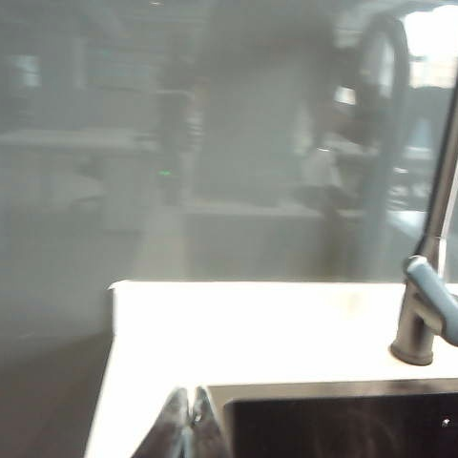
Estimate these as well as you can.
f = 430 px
Question: Distance from the jaw tips to the curving faucet along the approach axis, in centimetres? No need to be exact. Leave out the unit.
Answer: 26

Question: How far do I shift left or right to line up with the curving faucet, in centimetres? No need to be exact. Leave out the unit. Use signs: + is right.
Answer: 20

